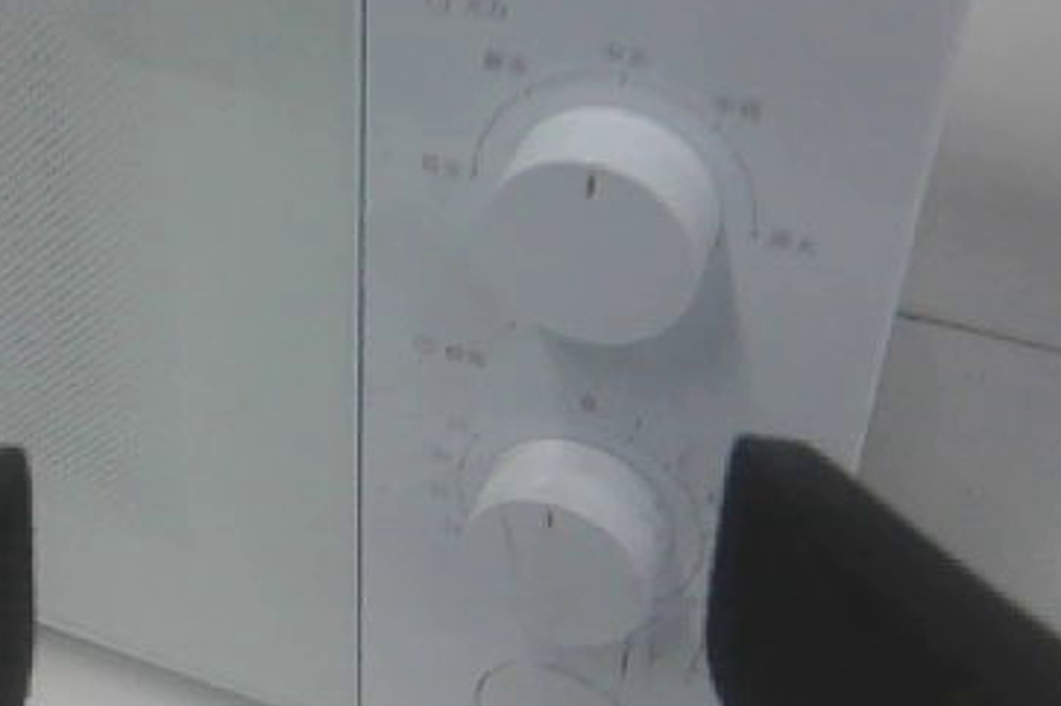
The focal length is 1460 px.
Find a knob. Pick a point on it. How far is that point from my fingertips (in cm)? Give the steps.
Where the fingertips would meet: pixel (377, 547), depth ≈ 12.0 cm
Knob: pixel (599, 224), depth ≈ 23.3 cm
Ahead = object depth - fingertip depth = 23.3 - 12.0 = 11.3 cm
Right of the fingertips ≈ 3.6 cm
Down from the fingertips ≈ -2.2 cm
Total distance = √(ahead² + right² + down²) = √(11.3² + 3.6² + (-2.2)²) = 12.1 cm
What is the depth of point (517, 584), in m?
0.279
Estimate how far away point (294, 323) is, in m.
0.294
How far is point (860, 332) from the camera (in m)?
0.244
